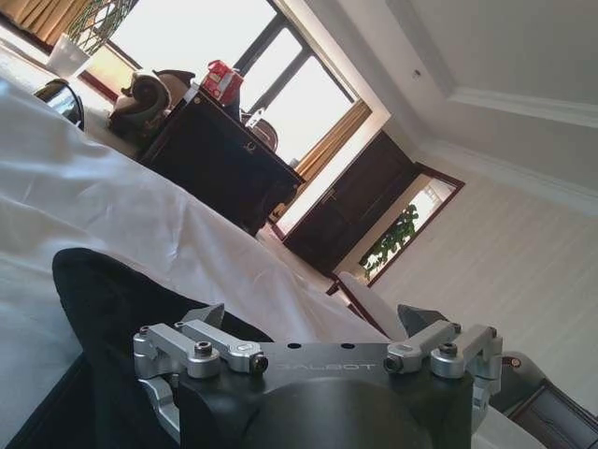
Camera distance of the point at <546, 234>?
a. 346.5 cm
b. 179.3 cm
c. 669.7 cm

a. 346.5 cm

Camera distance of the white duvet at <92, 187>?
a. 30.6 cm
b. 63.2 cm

a. 30.6 cm

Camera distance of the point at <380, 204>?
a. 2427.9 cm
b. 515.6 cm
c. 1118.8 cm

b. 515.6 cm

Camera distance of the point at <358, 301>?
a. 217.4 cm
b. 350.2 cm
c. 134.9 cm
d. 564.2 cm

b. 350.2 cm

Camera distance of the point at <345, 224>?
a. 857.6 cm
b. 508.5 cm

b. 508.5 cm

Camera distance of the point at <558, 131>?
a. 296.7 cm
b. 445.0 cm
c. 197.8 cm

a. 296.7 cm

